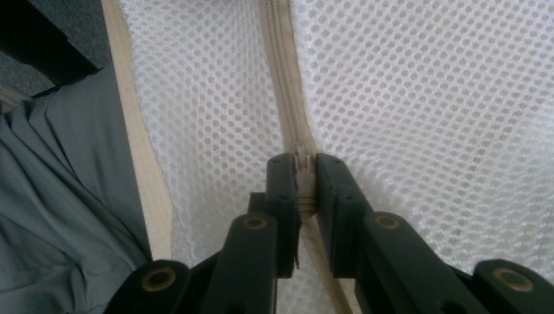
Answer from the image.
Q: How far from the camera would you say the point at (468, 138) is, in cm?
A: approx. 12.1 cm
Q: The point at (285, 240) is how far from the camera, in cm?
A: approx. 7.2 cm
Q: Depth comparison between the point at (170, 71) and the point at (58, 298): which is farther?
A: the point at (58, 298)
